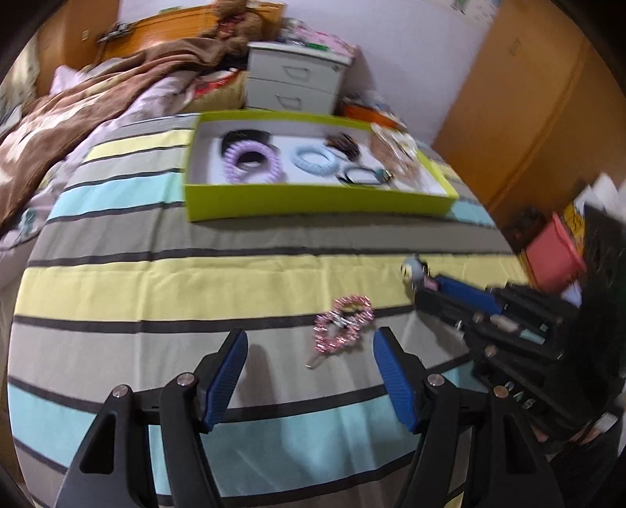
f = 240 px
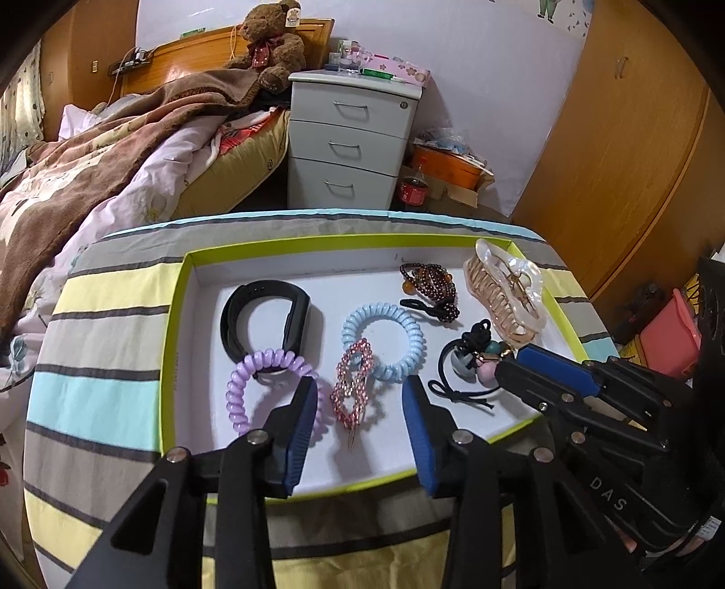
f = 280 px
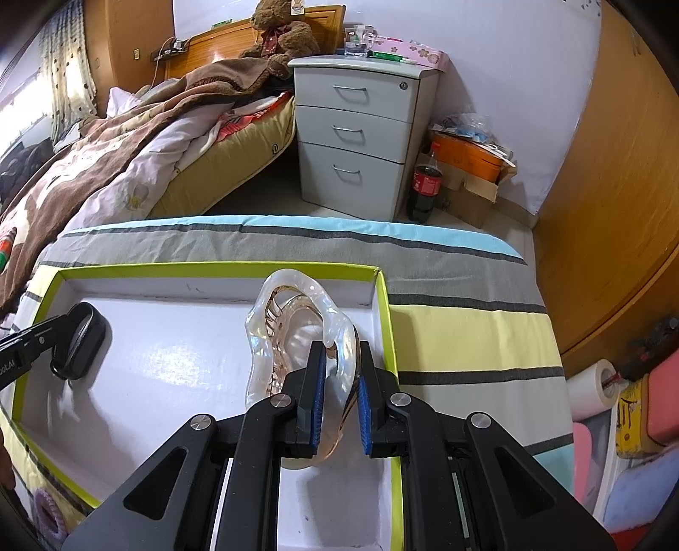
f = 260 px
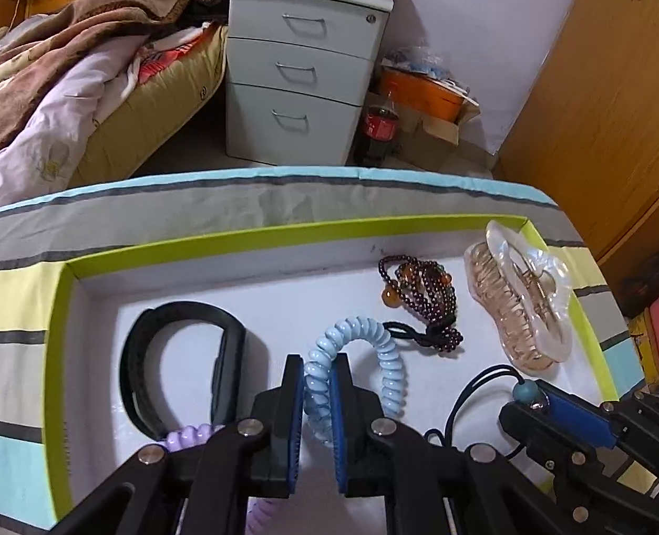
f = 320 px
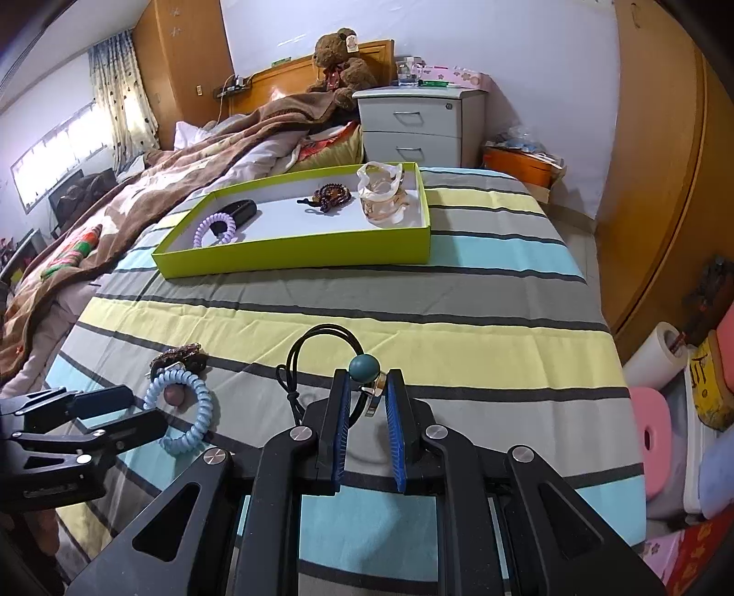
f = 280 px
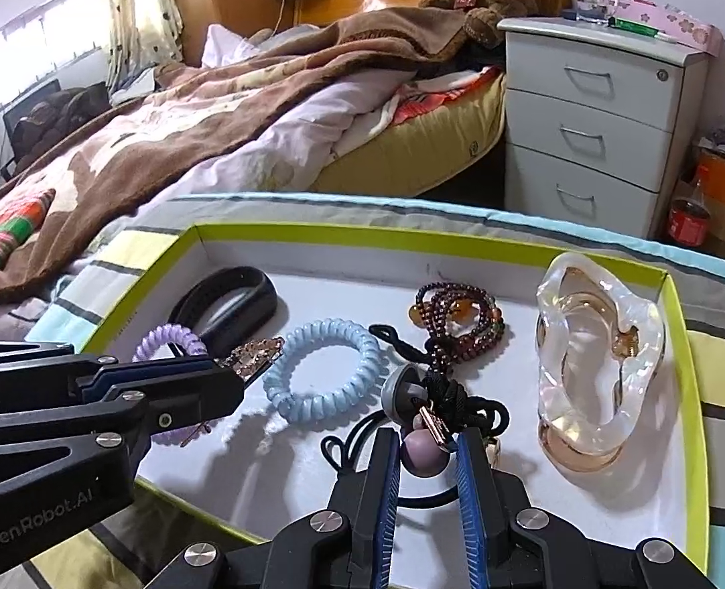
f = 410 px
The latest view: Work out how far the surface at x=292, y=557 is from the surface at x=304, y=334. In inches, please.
roughly 5.3 inches
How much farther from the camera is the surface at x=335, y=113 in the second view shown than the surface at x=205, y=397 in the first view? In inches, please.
24.5 inches
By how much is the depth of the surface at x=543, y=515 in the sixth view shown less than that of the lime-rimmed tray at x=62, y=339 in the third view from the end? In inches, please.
1.1 inches
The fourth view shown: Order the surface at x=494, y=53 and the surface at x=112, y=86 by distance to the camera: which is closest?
the surface at x=112, y=86
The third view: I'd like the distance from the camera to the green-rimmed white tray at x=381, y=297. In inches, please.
roughly 5.1 inches
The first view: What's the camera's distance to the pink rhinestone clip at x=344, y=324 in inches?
roughly 5.5 inches
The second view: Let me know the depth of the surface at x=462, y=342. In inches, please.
roughly 6.8 inches
